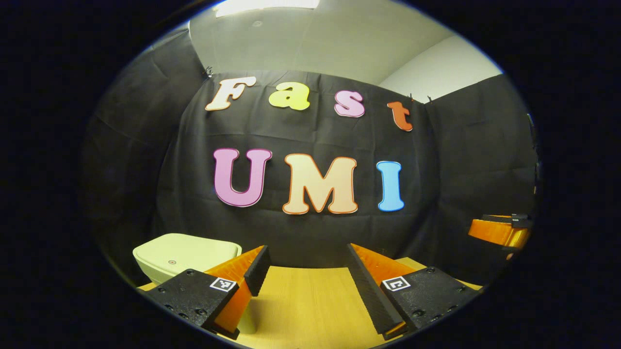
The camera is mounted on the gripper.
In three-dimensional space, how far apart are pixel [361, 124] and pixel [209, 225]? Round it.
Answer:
Roughly 103 cm.
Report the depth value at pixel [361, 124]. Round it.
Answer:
That's 79 cm.
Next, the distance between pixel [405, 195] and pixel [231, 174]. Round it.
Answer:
About 92 cm apart.
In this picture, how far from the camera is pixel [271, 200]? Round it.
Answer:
It's about 68 cm away.
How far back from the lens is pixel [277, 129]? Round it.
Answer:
73 cm or so.
